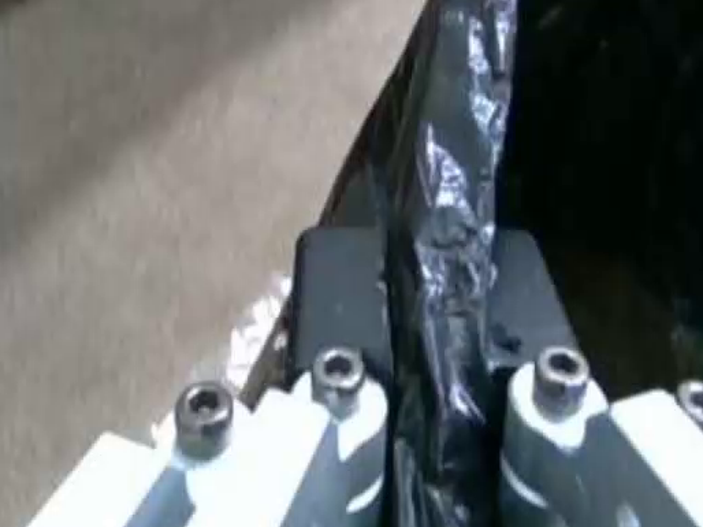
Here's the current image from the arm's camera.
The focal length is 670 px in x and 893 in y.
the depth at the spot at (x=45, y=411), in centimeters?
41.7 centimeters.
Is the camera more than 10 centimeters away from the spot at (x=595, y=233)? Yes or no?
Yes.
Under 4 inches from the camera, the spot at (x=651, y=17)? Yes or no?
No.
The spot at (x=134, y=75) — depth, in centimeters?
57.5 centimeters.
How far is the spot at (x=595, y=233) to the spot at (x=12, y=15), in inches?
20.1 inches.
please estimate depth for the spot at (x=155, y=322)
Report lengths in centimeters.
47.7 centimeters.
